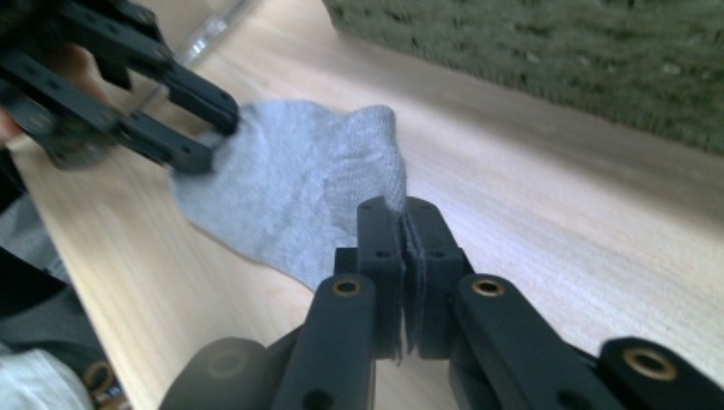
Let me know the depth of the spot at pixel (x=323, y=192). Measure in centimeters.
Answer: Roughly 15.8 centimeters from the viewpoint.
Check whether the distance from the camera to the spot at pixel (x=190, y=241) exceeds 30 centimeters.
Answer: no
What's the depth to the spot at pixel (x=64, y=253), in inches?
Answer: Approximately 8.3 inches.
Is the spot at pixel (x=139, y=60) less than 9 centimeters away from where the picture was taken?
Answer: no
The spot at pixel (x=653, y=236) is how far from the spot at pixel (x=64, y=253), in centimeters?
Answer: That's roughly 27.9 centimeters.
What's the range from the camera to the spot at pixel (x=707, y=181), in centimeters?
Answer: Approximately 11.6 centimeters.
